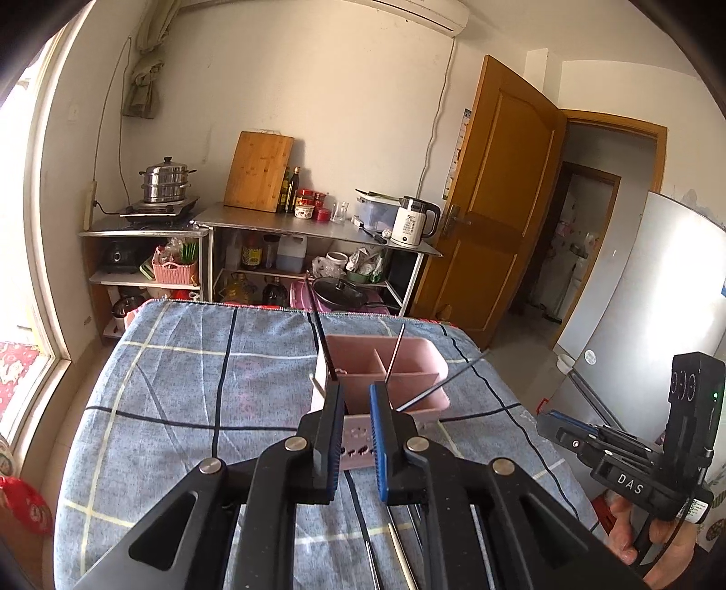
What's the depth to point (483, 380)? Answer in m. No need to be exact. Tell me briefly. -> Point (483, 380) sits 0.5 meters from the camera.
Between point (358, 179) and point (171, 247), what's closest to the camera? Answer in a sentence. -> Between point (358, 179) and point (171, 247), the lens is nearest to point (171, 247).
what depth is point (488, 313) at
Answer in m. No need to be exact. Tell me briefly. -> The depth at point (488, 313) is 1.9 meters.
Please estimate how far point (483, 380) lies from point (134, 439). Answer in m. No need to be exact. Answer in a sentence. -> A string stretched from point (483, 380) to point (134, 439) would measure 0.6 meters.
Order point (296, 286) and point (134, 439) by distance to the camera: which is closest? Answer in a sentence. -> In this photo, of point (296, 286) and point (134, 439), the one closer to the camera is point (134, 439).
More than 2.2 meters between the camera and point (259, 171)? True or false? -> false
